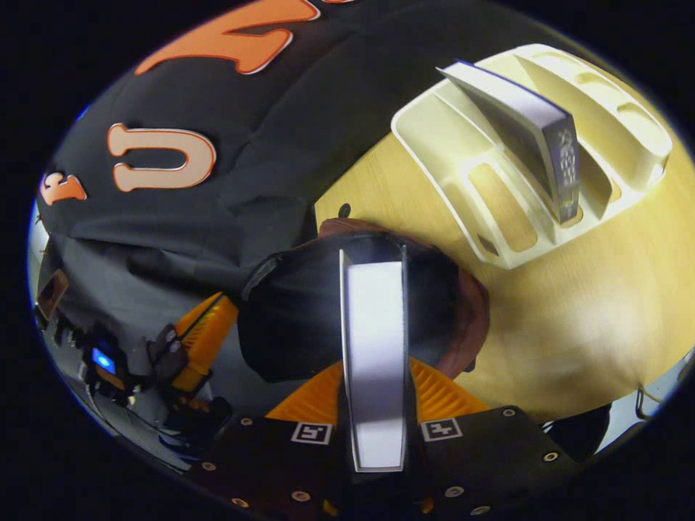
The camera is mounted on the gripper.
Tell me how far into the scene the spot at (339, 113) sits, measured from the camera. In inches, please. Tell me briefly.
The spot at (339, 113) is at a depth of 16.2 inches.

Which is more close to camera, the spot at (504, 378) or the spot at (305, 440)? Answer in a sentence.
Of the spot at (504, 378) and the spot at (305, 440), the one in front from the camera's view is the spot at (305, 440).

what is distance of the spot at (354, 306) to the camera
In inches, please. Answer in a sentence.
From the viewpoint of this photo, the spot at (354, 306) is 4.9 inches away.

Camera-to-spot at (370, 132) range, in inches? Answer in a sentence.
From where the picture was taken, the spot at (370, 132) is about 19.1 inches away.

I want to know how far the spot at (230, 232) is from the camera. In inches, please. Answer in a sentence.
The distance between the camera and the spot at (230, 232) comes out to 26.3 inches.

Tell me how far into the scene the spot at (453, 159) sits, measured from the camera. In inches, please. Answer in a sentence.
Seen from the camera, the spot at (453, 159) lies at a depth of 12.9 inches.

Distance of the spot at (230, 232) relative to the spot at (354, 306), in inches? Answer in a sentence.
The spot at (354, 306) and the spot at (230, 232) are 26.3 inches apart.

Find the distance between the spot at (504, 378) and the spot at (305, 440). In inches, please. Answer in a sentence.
Going straight from the spot at (504, 378) to the spot at (305, 440) covers 13.9 inches.

